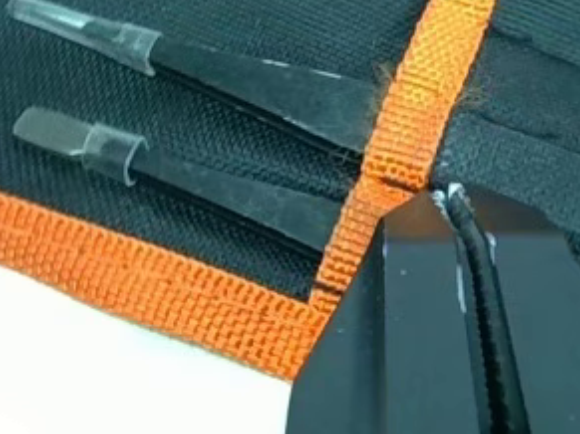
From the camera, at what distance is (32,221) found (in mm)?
108

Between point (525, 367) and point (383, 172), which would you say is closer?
point (525, 367)

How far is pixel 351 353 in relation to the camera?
6.6 centimetres

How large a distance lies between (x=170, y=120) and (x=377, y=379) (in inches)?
2.42

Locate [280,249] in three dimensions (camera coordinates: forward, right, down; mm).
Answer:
(105, -1, 4)

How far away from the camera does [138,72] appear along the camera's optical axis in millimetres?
115

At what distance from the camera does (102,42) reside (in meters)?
0.116

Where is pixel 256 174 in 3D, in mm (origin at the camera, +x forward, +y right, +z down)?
(115, -5, -6)

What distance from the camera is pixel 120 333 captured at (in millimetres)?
107

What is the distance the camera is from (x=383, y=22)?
0.378ft

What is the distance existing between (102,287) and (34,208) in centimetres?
1.5

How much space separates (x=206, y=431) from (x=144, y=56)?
0.174ft

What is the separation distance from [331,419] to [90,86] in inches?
2.77

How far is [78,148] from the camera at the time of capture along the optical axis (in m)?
0.111

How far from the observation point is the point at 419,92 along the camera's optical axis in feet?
0.357

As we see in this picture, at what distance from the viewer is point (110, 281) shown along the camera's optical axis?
104mm

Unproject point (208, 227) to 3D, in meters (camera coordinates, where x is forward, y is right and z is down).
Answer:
(0.108, -0.011, 0.001)

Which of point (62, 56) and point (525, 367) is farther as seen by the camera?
point (62, 56)
